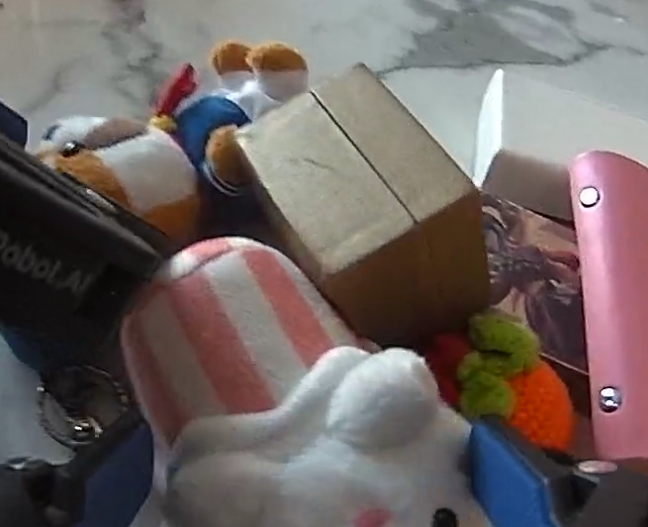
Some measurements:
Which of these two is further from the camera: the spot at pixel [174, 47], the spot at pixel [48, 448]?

spot at pixel [174, 47]

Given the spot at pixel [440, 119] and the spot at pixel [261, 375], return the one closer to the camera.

spot at pixel [261, 375]

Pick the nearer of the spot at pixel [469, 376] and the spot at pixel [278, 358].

spot at pixel [278, 358]

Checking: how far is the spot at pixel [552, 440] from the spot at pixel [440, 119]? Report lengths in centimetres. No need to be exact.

17

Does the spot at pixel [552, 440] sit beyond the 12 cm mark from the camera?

Yep.

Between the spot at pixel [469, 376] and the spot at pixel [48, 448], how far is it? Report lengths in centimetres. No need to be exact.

13

